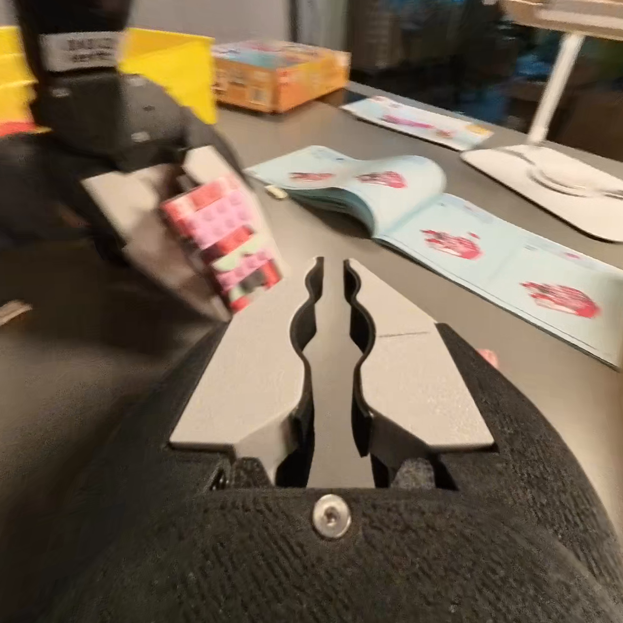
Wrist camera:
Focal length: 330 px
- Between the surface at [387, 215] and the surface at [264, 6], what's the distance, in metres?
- It's about 3.751 metres.
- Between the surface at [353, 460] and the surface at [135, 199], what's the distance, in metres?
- It's about 0.174 metres.
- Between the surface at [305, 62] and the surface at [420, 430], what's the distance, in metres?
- It's about 0.633 metres.
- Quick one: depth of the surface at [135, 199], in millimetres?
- It's roughly 174 millimetres from the lens.
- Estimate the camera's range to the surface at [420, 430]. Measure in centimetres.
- The surface at [420, 430] sits about 6.7 centimetres away.
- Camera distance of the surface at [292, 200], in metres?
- Somewhere near 0.335 metres.
